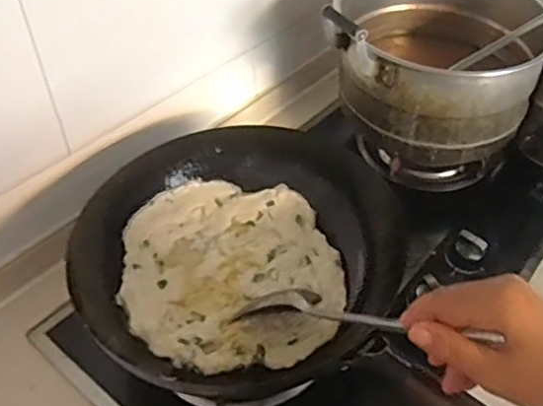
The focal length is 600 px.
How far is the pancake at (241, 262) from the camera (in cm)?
63.2
